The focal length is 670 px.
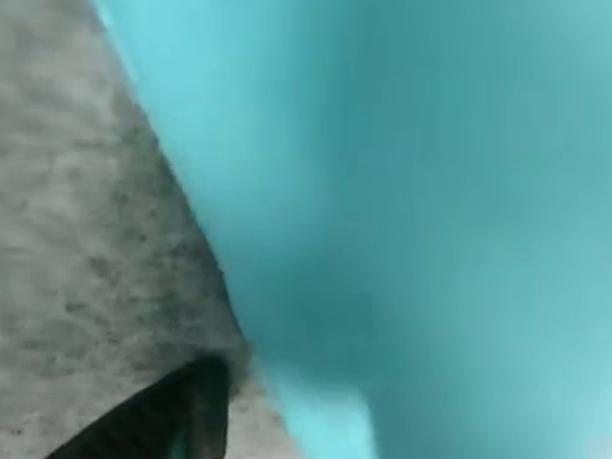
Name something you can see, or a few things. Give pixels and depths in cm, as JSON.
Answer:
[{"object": "teal shirt", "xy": [430, 210], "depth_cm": 9.4}]

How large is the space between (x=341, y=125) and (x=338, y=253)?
20mm

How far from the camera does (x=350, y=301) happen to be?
0.101m

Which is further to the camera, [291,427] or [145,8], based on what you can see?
[291,427]

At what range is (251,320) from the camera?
0.106m

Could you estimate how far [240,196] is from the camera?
0.092 meters

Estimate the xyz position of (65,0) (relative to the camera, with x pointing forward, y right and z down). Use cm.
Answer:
(7.6, -2.7, -2.6)

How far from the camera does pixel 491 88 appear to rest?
87 mm

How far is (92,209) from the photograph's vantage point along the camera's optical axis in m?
0.091

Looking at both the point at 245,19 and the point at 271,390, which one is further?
the point at 271,390

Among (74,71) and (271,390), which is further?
(271,390)

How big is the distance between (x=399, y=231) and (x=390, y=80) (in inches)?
0.85

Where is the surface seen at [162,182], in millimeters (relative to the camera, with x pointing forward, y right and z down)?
(91, -20, -6)

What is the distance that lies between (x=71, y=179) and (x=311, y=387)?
5.1 centimetres

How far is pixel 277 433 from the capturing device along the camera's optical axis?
12.5cm

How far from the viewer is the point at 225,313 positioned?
0.106 metres

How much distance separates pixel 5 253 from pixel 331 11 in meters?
0.056

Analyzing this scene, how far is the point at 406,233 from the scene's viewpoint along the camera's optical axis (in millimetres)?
96
